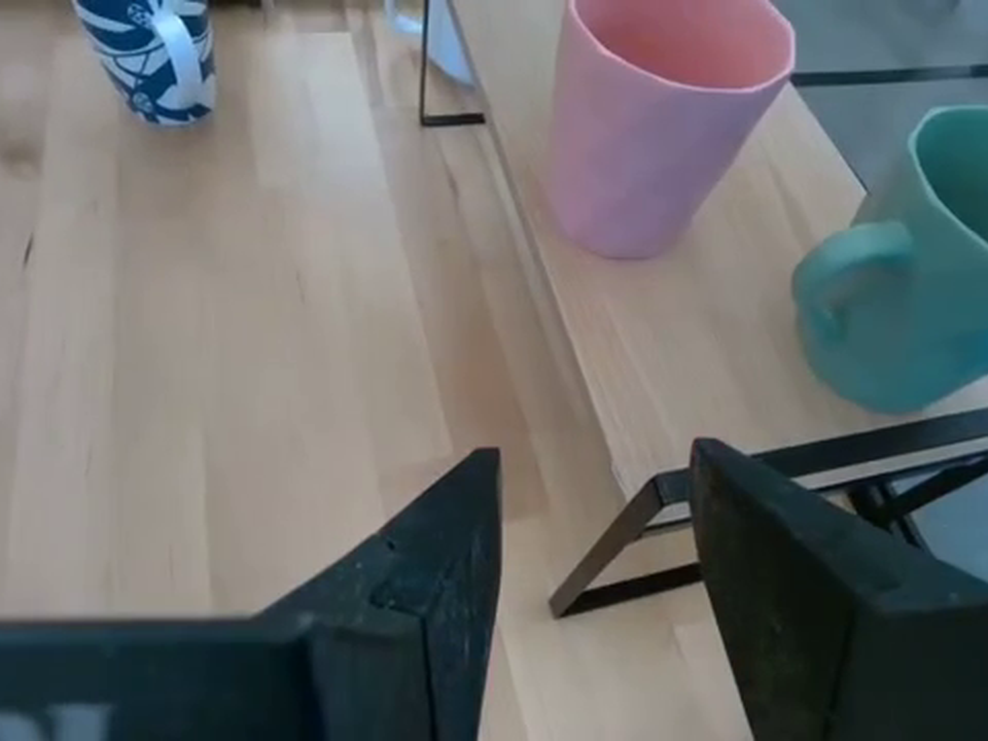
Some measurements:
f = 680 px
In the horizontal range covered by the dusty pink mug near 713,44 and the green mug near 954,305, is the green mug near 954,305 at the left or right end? Right.
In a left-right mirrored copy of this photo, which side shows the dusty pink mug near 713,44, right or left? Left.
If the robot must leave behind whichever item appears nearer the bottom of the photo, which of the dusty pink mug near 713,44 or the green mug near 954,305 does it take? The dusty pink mug.
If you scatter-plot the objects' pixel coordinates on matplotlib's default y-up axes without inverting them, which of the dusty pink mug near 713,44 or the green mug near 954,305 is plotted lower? The dusty pink mug.
